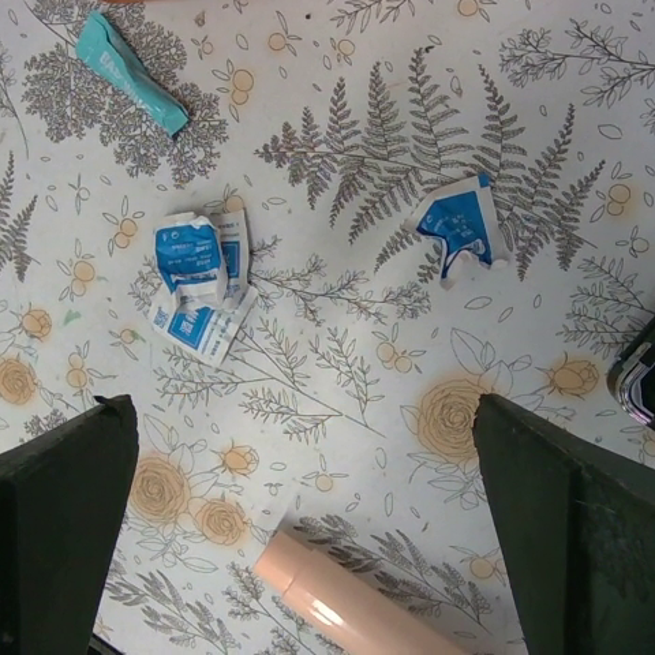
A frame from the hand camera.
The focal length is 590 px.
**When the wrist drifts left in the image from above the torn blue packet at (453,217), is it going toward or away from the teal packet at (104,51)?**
toward

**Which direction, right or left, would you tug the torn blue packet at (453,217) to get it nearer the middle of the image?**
left

